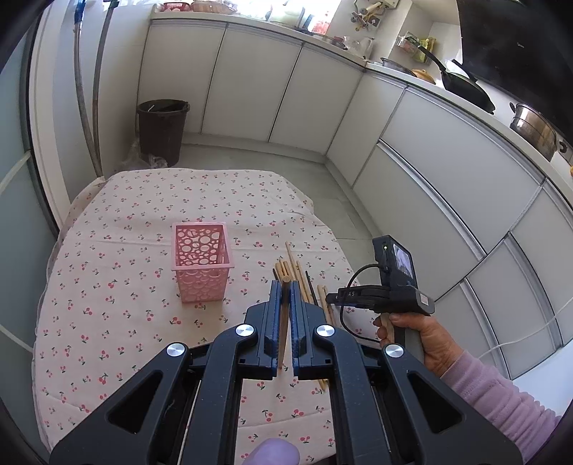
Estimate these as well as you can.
Q1. The spot at (202, 407) and the dark bin located at (161, 130): which is further from the camera? Tell me briefly.
A1. The more distant is the dark bin located at (161, 130).

Q2. How far away from the viewer does the table located at (107, 221) sit, in cm? Tell me briefly.
A2. It's about 33.7 cm away.

Q3. please estimate depth for the spot at (163, 402)
(Unit: cm) Tell me briefly.
A3. Roughly 3.7 cm from the viewpoint.

Q4. What is the depth value of the spot at (416, 248), in cm? Tell me briefly.
A4. I'd estimate 76.0 cm.

Q5. Estimate, in the real 3D scene, the distance from the spot at (212, 185) to the spot at (288, 395). (Unit: cm) Tell me briefly.
A5. That's roughly 46.6 cm.

Q6. So is the spot at (110, 131) further from the camera than 30 cm, would you say? (Y/N)
A6. Y

